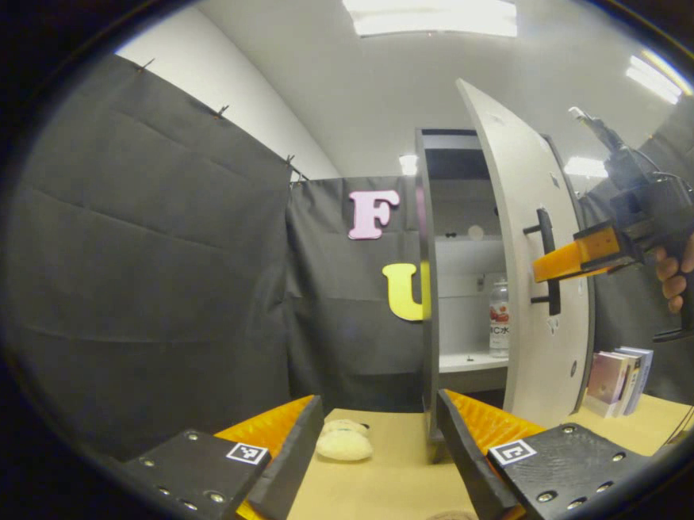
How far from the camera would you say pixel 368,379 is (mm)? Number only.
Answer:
1041
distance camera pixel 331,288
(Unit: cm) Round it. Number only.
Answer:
126
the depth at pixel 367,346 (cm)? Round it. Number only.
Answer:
110
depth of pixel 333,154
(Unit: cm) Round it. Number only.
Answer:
345
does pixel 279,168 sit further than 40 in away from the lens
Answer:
Yes.
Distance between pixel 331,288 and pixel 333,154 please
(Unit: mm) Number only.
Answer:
2926
